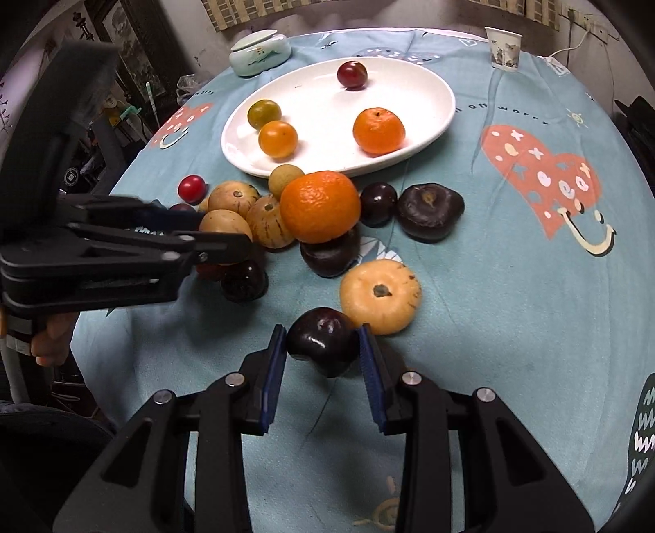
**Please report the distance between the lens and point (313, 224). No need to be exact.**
about 131 mm

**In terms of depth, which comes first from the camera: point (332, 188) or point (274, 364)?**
point (274, 364)

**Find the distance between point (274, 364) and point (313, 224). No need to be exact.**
about 74 mm

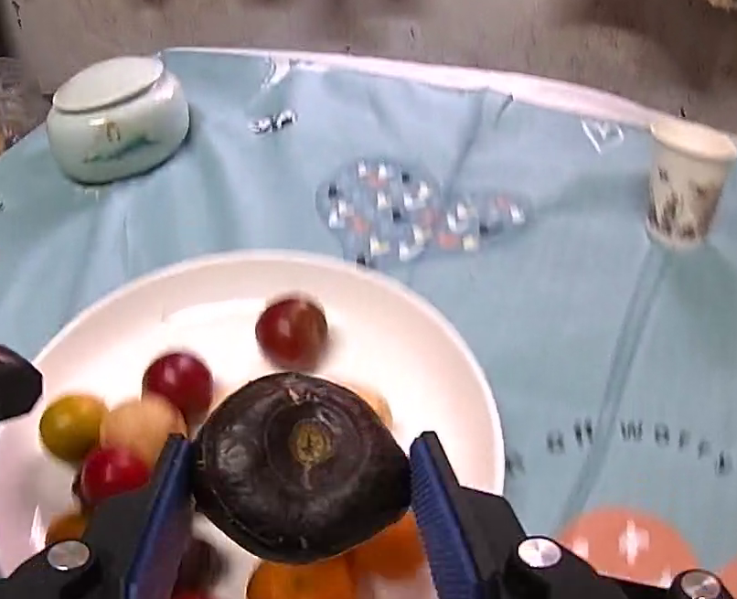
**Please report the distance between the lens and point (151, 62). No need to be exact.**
about 461 mm

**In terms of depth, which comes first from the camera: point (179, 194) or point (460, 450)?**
point (460, 450)

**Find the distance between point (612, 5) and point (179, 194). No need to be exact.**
about 858 mm

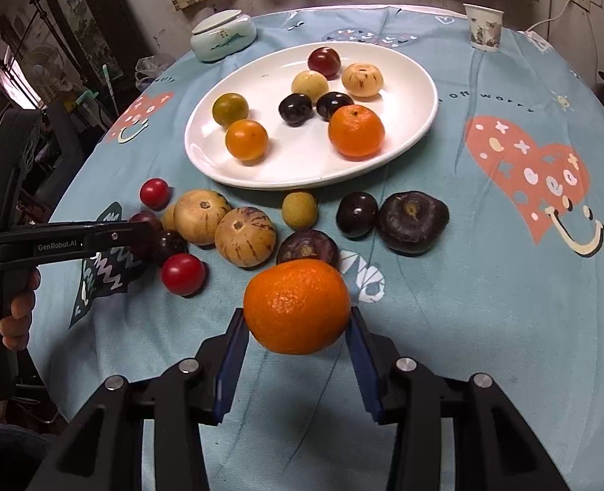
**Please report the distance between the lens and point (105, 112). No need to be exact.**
about 1291 mm

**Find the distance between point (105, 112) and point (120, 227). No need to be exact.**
about 1886 mm

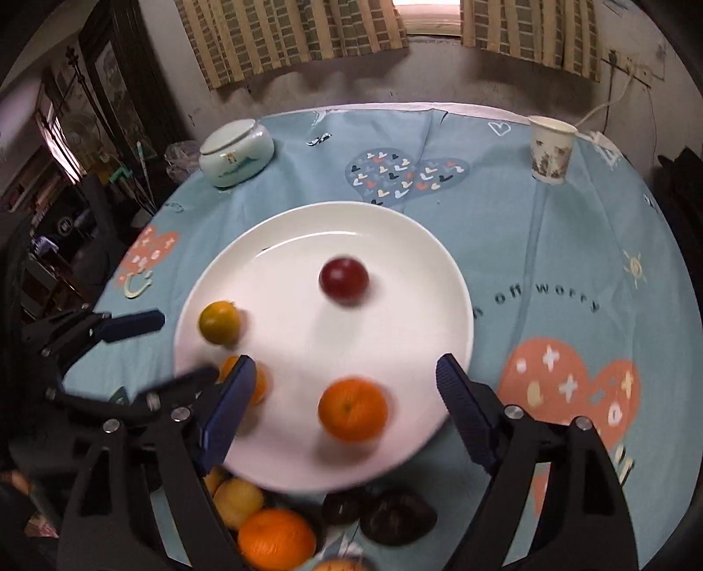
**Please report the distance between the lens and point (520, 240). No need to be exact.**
about 232 mm

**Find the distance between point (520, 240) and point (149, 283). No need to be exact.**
about 471 mm

